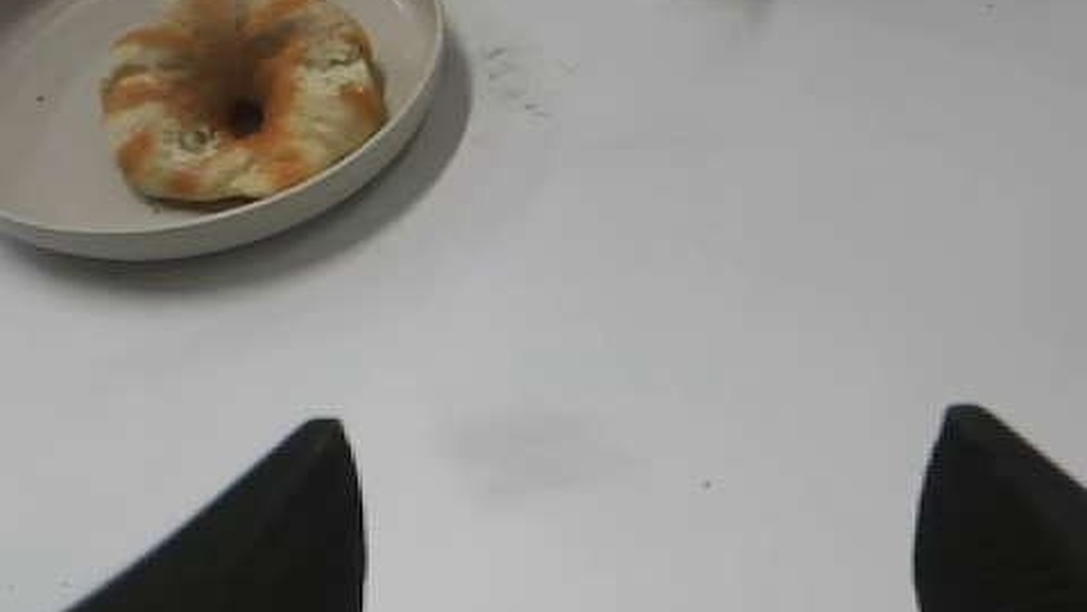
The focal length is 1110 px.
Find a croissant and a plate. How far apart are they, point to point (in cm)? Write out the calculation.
Croissant: pixel (241, 78), depth ≈ 45.1 cm
Plate: pixel (19, 21), depth ≈ 47.9 cm
Gap across the image ≈ 10.9 cm
Depth gap = 47.9 − 45.1 = 2.8 cm
Total distance = √(gap across the image² + depth gap²) = √(10.9² + 2.8²) = 11.3 cm
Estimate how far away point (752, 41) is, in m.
0.483
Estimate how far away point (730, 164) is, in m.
0.437
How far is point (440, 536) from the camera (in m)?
0.347
